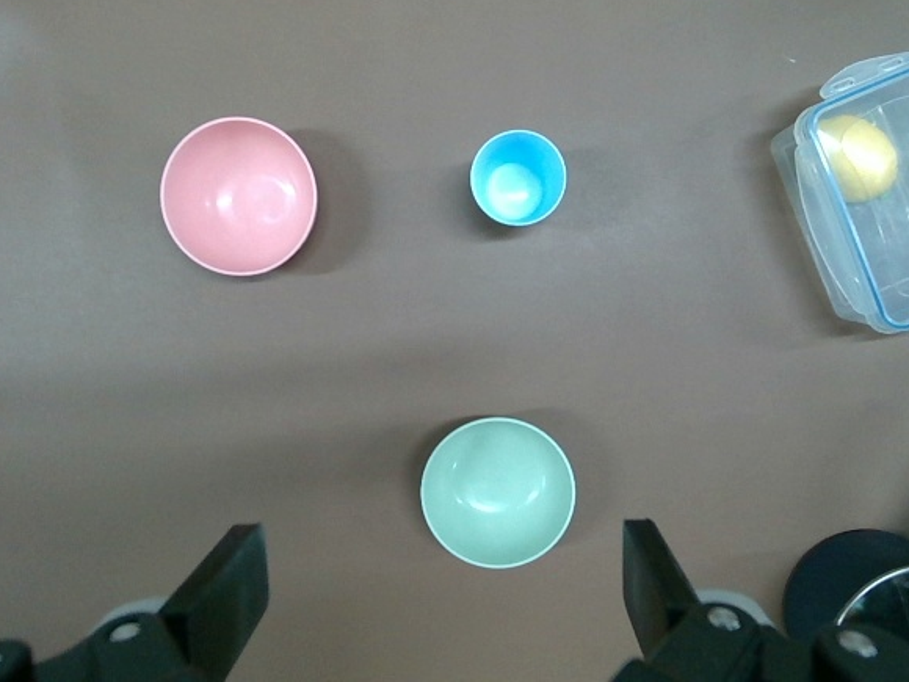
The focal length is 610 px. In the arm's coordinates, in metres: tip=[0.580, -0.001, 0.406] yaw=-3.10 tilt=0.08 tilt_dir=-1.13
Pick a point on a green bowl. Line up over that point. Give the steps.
Green bowl: at (499, 486)
Where the gripper would land: (484, 351)
Gap right in the image: about 0.013 m
Gap up in the image: about -0.130 m
Image right, in the arm's axes = (cos(yaw), sin(yaw)) = (cos(-3.10), sin(-3.10)) = (-0.999, -0.042)
Image up, in the arm's axes = (-sin(yaw), cos(yaw)) = (0.042, -0.999)
Move = gap right * image right + gap up * image up = 0.013 * (-0.999, -0.042) + (-0.130) * (0.042, -0.999) = (-0.018, 0.129) m
New position = tip + move = (0.580, -0.001) + (-0.018, 0.129) = (0.562, 0.128) m
Length of the move = sqrt((-0.018)^2 + 0.129^2) = 0.130 m
Lined up already (within 0.02 m)? 0.130 >= 0.02, so no
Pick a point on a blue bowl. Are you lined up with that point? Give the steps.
Blue bowl: at (519, 168)
Where the gripper would land: (484, 351)
Gap right in the image: about 0.034 m
Gap up in the image: about 0.170 m
Image right, in the arm's axes = (cos(yaw), sin(yaw)) = (cos(-3.10), sin(-3.10)) = (-0.999, -0.042)
Image up, in the arm's axes = (-sin(yaw), cos(yaw)) = (0.042, -0.999)
Move = gap right * image right + gap up * image up = 0.034 * (-0.999, -0.042) + 0.170 * (0.042, -0.999) = (-0.027, -0.171) m
New position = tip + move = (0.580, -0.001) + (-0.027, -0.171) = (0.553, -0.172) m
Length of the move = sqrt((-0.027)^2 + (-0.171)^2) = 0.173 m
Lined up (within 0.02 m)? 0.173 >= 0.02, so no
